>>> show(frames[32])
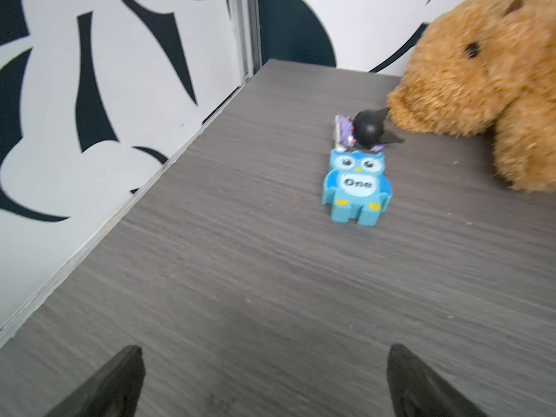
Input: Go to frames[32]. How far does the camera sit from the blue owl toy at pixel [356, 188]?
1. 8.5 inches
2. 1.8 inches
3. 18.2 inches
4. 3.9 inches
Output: 1.
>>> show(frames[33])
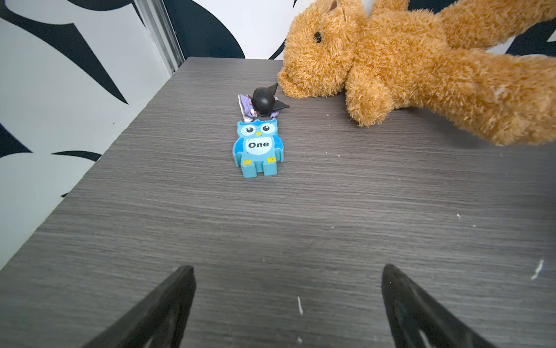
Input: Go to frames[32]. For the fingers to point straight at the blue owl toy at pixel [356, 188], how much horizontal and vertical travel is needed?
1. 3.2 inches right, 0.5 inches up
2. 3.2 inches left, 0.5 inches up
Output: 1.
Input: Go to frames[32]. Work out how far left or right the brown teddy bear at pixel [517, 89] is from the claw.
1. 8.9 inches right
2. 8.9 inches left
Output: 1.
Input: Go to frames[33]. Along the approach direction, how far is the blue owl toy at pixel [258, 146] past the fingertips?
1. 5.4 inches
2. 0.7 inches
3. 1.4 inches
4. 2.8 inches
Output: 1.
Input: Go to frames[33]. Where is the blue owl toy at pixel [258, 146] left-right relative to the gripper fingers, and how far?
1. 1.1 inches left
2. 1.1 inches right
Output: 1.
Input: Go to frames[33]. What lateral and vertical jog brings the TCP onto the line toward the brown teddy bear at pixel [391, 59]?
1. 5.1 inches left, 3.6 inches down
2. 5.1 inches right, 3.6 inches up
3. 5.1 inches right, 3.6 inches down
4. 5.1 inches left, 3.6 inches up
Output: 2.
